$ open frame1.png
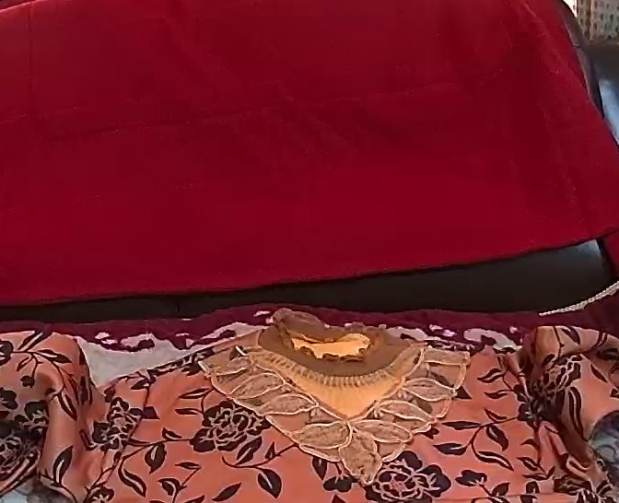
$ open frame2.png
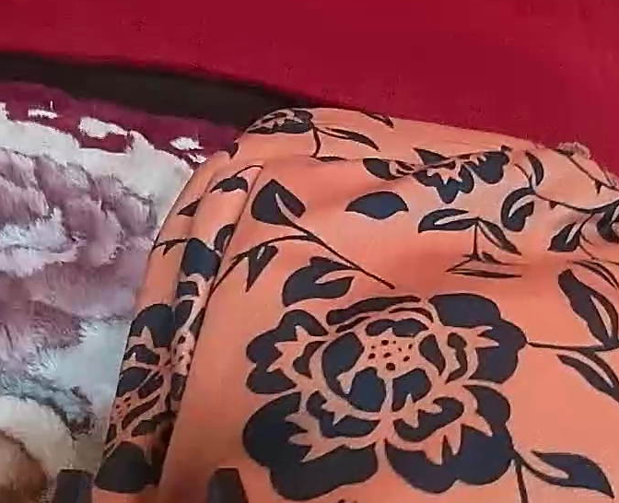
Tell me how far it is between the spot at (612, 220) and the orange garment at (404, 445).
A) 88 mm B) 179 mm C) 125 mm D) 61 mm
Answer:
B) 179 mm
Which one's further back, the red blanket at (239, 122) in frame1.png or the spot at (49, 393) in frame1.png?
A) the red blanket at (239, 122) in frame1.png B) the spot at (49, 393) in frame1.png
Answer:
A) the red blanket at (239, 122) in frame1.png
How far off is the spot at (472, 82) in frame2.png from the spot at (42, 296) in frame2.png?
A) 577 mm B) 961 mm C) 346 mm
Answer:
C) 346 mm
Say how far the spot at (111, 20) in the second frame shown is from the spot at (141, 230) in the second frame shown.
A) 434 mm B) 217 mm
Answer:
B) 217 mm
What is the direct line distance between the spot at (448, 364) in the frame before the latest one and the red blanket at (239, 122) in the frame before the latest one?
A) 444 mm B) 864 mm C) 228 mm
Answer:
A) 444 mm
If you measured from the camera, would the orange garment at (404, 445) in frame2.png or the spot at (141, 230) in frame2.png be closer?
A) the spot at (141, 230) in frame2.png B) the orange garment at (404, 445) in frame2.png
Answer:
B) the orange garment at (404, 445) in frame2.png
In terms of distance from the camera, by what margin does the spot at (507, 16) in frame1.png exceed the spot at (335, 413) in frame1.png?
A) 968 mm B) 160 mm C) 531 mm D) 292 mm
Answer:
D) 292 mm
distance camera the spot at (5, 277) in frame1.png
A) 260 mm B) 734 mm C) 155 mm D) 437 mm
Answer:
B) 734 mm
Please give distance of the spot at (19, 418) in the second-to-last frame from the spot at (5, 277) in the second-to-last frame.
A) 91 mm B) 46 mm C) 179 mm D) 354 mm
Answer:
D) 354 mm
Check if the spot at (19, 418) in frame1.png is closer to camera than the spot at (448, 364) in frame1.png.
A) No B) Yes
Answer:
B) Yes
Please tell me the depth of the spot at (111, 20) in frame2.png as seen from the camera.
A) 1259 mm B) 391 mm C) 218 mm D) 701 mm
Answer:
B) 391 mm
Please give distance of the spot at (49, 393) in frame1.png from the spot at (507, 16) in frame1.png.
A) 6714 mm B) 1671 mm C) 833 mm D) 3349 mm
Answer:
C) 833 mm
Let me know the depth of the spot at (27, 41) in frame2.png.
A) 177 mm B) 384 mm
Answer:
B) 384 mm
